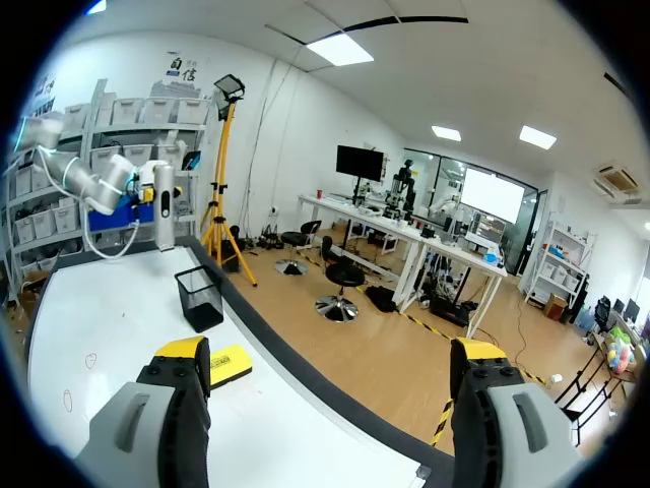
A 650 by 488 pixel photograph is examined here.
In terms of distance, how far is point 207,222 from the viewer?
2169 mm

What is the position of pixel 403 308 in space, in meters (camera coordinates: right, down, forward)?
(0.701, 0.571, 1.913)

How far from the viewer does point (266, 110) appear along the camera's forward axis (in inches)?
90.16

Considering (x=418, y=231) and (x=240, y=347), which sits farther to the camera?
(x=418, y=231)

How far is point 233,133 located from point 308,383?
2.67 metres

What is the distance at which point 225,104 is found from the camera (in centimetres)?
157.9

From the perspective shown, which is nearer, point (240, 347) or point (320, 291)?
point (240, 347)

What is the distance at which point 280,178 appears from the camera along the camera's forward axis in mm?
2887

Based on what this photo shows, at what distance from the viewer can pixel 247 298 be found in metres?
1.69

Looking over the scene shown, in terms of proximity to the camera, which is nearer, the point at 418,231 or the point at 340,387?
the point at 340,387

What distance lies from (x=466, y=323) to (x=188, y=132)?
3230 millimetres

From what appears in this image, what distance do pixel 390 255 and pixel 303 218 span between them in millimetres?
1514

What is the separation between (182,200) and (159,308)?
6.664 feet

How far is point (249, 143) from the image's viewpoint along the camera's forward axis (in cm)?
232.6

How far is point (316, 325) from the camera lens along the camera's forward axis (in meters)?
1.56

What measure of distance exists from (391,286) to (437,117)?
3.23 metres

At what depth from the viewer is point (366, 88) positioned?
281.1 cm

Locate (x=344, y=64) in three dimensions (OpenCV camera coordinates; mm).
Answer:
(191, -2450, 2064)

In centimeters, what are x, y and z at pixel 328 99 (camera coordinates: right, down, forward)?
(-3.1, -248.1, 293.0)

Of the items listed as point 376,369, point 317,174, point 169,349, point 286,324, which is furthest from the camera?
point 317,174

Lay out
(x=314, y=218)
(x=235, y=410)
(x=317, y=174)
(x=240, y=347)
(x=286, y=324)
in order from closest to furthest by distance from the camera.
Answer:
(x=235, y=410), (x=240, y=347), (x=286, y=324), (x=314, y=218), (x=317, y=174)

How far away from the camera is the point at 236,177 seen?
2374 mm

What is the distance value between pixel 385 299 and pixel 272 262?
1309 millimetres
